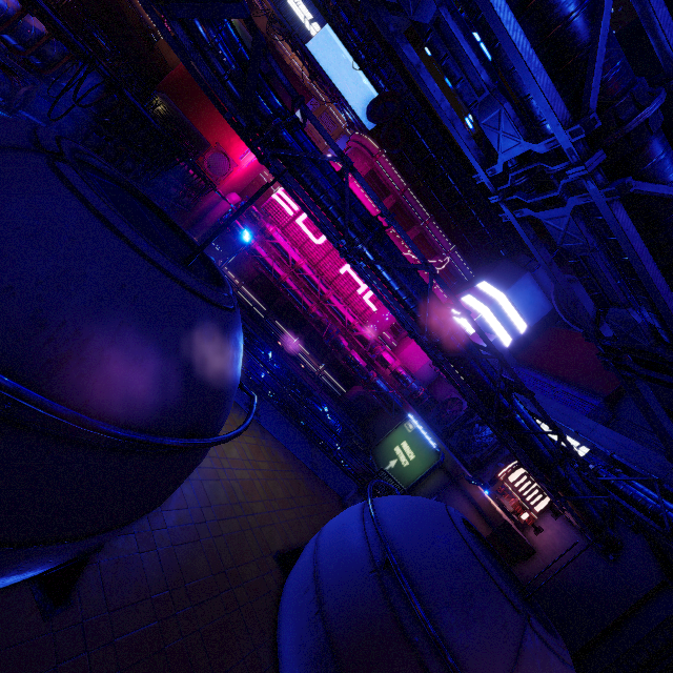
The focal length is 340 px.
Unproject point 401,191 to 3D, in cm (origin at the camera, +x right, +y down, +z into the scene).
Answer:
(808, -1806, 4203)

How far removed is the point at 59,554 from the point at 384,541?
6.00 m

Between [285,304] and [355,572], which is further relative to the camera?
[285,304]

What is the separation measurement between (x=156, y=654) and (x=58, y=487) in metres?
4.36

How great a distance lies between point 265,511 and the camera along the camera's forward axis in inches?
462

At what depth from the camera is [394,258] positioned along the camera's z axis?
1391cm

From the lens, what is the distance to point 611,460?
19.9 metres

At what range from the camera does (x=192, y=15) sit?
349 inches

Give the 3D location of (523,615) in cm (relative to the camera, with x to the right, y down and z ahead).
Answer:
(402, 602, 725)

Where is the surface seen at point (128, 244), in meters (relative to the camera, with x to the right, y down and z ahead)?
(-2.78, -1.23, 4.50)

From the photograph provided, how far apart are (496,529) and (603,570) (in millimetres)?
5088

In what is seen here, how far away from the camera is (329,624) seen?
7270 mm

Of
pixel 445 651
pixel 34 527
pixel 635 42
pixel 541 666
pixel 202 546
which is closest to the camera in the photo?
pixel 34 527

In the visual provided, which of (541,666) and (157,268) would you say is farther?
(541,666)

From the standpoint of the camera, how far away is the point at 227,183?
156 feet

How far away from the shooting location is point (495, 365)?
38.1m

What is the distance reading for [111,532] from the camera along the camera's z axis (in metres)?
5.23

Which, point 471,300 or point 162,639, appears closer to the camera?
point 162,639

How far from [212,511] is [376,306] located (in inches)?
1428

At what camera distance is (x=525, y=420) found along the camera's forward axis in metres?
16.3

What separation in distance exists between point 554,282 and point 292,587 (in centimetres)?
1006

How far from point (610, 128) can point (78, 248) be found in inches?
305

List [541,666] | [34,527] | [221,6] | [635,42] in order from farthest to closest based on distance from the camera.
1. [635,42]
2. [221,6]
3. [541,666]
4. [34,527]
